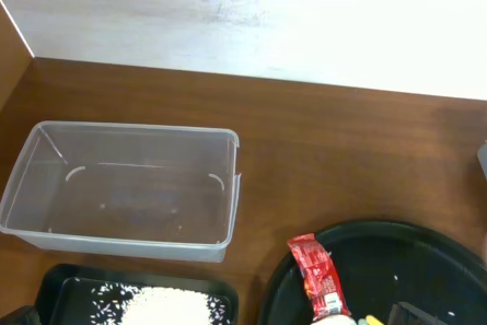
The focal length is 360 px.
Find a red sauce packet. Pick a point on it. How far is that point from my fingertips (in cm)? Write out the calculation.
Where the fingertips would meet: at (214, 323), depth ≈ 9.5 cm
Red sauce packet: at (322, 283), depth ≈ 48.1 cm
Ahead = object depth - fingertip depth = 48.1 - 9.5 = 38.6 cm
Right of the fingertips ≈ 14.2 cm
Down from the fingertips ≈ 8.4 cm
Distance = √(ahead² + right² + down²) = √(38.6² + 14.2² + 8.4²) = 42.0 cm
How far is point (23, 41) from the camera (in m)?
0.74
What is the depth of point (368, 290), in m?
0.50
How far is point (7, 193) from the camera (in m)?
0.48
